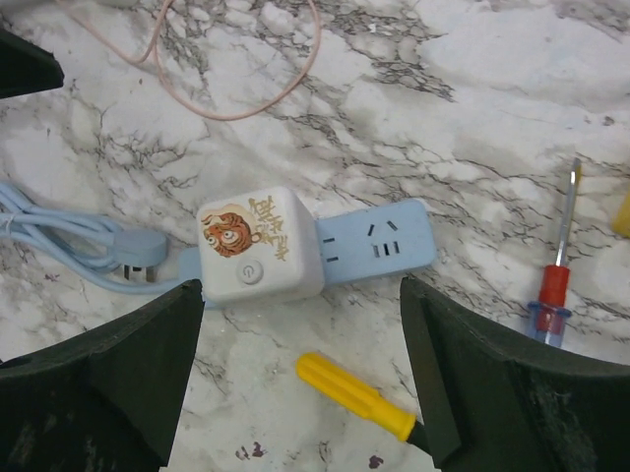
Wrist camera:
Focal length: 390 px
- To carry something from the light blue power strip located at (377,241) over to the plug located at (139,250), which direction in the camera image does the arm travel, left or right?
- left
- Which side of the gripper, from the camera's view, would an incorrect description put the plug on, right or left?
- right
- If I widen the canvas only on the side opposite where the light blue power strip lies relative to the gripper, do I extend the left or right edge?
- left
